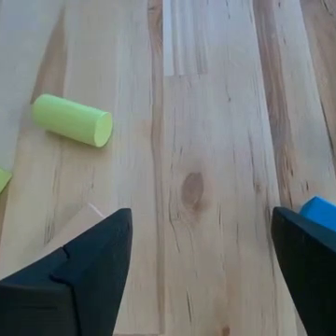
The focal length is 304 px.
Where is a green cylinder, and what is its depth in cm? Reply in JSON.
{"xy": [73, 120], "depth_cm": 24.0}
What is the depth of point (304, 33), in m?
0.276
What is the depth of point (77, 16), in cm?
30.9
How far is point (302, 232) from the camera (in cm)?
8.3
